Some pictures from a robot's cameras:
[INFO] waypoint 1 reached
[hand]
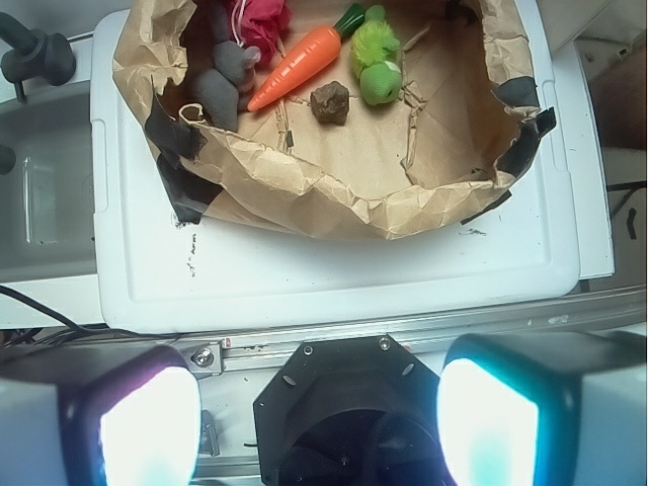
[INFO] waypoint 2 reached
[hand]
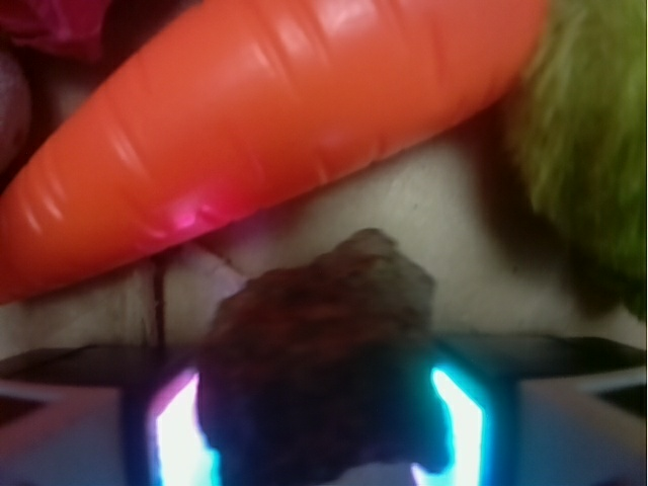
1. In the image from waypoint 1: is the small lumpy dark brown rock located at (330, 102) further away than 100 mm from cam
yes
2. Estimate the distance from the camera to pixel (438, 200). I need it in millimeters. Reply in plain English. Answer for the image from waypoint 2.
The scene depth at pixel (438, 200) is 69 mm.
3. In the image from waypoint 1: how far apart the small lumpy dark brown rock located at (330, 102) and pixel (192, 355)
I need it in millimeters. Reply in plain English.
The small lumpy dark brown rock located at (330, 102) and pixel (192, 355) sit about 259 mm from each other.
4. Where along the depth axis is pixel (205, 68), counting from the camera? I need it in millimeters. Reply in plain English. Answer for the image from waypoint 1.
Looking through the camera, pixel (205, 68) is about 274 mm away.
